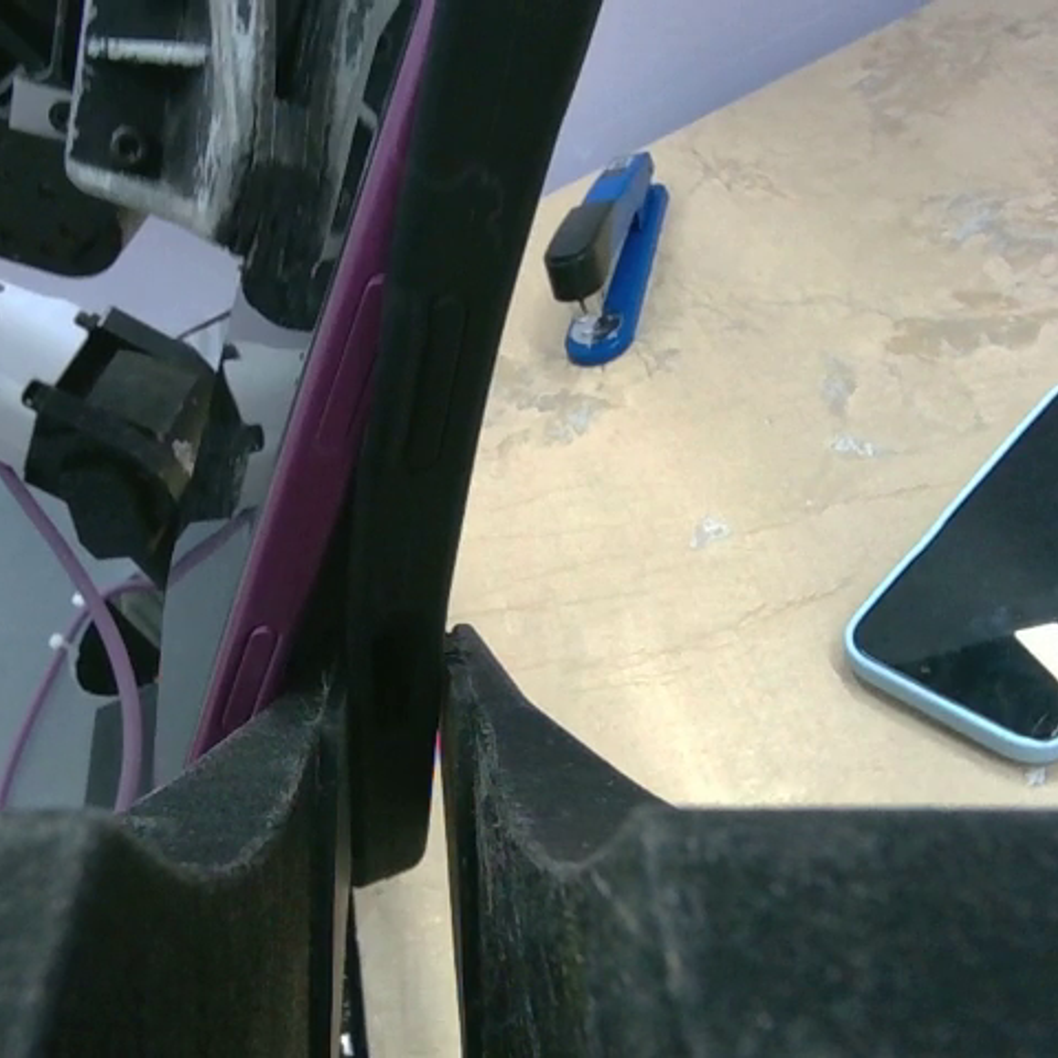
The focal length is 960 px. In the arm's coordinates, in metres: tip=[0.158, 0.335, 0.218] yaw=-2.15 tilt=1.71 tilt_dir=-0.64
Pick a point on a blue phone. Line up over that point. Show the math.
Blue phone: pixel (1032, 600)
Going straight down, the gripper lands: below the image
Gap right in the image ~ 0.137 m
Gap up in the image ~ 0.114 m
Image right, in the arm's axes = (cos(yaw), sin(yaw)) = (cos(-2.15), sin(-2.15)) = (-0.547, -0.837)
Image up, in the arm's axes = (-sin(yaw), cos(yaw)) = (0.837, -0.547)
Move = gap right * image right + gap up * image up = 0.137 * (-0.547, -0.837) + 0.114 * (0.837, -0.547) = (0.020, -0.177) m
Target = tip + move = (0.158, 0.335) + (0.020, -0.177) = (0.178, 0.158) m
Distance to move = sqrt(0.020**2 + (-0.177)**2) = 0.178 m
Already lined up (within 0.02 m)? 0.178 >= 0.02, so no
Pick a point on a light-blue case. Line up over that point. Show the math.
Light-blue case: pixel (1019, 748)
Going straight down, the gripper lands: below the image
Gap right in the image ~ 0.112 m
Gap up in the image ~ 0.068 m
Image right, in the arm's axes = (cos(yaw), sin(yaw)) = (cos(-2.15), sin(-2.15)) = (-0.547, -0.837)
Image up, in the arm's axes = (-sin(yaw), cos(yaw)) = (0.837, -0.547)
Move = gap right * image right + gap up * image up = 0.112 * (-0.547, -0.837) + 0.068 * (0.837, -0.547) = (-0.004, -0.131) m
Target = tip + move = (0.158, 0.335) + (-0.004, -0.131) = (0.154, 0.204) m
Distance to move = sqrt((-0.004)**2 + (-0.131)**2) = 0.131 m
Already lined up (within 0.02 m)? 0.131 >= 0.02, so no
